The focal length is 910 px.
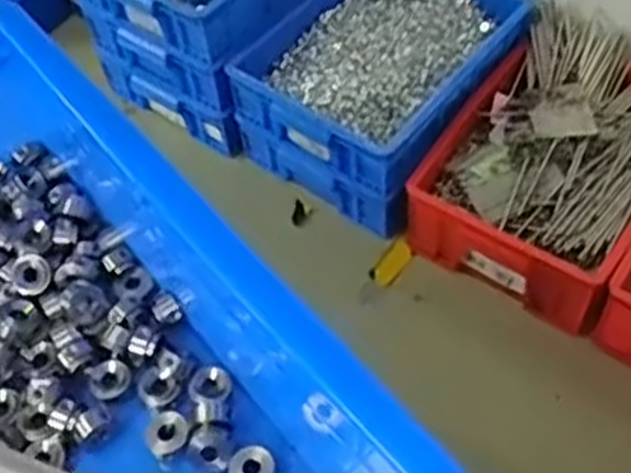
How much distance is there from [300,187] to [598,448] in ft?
2.026

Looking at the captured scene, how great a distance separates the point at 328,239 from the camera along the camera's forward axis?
1.493 metres

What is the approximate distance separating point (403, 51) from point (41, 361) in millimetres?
1149

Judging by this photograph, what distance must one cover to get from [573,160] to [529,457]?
46.2 centimetres

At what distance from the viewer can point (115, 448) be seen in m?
0.425

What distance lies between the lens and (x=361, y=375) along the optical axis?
323 mm

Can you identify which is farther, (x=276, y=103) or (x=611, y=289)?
(x=276, y=103)

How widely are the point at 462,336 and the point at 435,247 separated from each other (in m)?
0.144

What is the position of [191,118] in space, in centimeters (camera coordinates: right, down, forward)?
(-21.7, -20.7, 159.6)

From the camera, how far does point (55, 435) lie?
41.5cm

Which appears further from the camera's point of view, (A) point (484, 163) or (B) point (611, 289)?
(A) point (484, 163)

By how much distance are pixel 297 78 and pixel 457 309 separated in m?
0.448

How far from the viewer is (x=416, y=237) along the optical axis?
4.701 feet

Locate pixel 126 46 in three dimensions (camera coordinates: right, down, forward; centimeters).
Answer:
(-32.4, -32.6, 156.0)

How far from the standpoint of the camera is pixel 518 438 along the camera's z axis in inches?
55.32

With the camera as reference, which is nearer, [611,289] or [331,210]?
[611,289]

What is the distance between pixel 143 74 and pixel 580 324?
849 millimetres

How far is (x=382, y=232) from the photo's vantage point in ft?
4.833

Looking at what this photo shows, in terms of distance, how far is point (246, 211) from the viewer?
1.548 meters

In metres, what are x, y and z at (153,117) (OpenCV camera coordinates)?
(-0.296, -0.217, 1.664)

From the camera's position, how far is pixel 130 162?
1.281 ft
